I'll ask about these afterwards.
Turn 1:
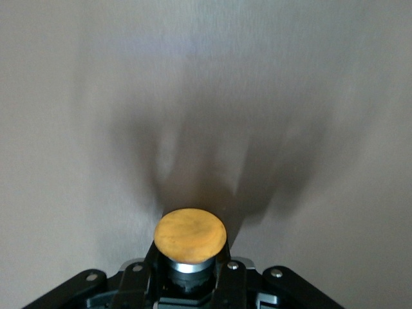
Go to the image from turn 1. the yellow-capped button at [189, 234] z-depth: 0.134 m
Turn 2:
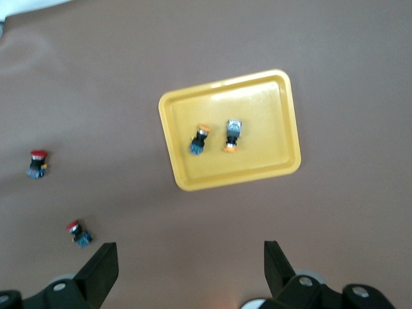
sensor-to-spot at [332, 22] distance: 0.588 m
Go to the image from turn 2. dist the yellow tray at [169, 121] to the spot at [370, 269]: 0.704 m
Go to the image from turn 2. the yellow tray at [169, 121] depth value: 0.653 m
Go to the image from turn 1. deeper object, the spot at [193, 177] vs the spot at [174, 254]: The spot at [193, 177]
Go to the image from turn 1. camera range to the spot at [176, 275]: 0.131 m
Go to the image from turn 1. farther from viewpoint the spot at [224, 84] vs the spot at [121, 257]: The spot at [121, 257]
